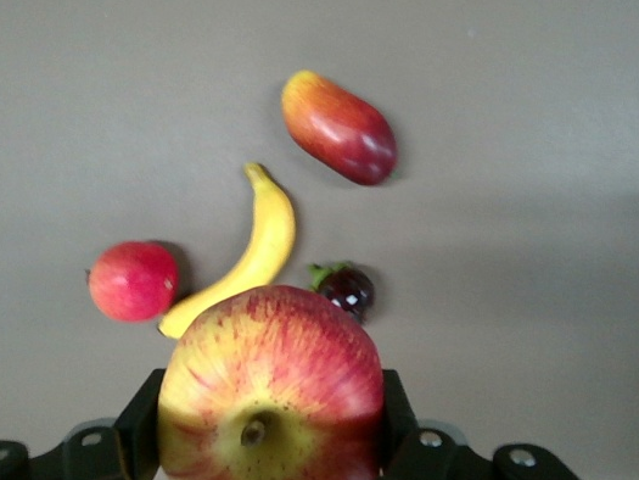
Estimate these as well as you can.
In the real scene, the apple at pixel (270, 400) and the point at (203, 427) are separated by 1.9cm, point to point.
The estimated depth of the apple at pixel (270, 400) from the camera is 12.4cm.
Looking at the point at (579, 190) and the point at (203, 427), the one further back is the point at (579, 190).
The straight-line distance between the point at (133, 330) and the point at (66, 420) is 13.3cm.
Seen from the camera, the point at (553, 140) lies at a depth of 43.4cm.
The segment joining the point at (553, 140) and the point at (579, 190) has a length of 5.2cm.
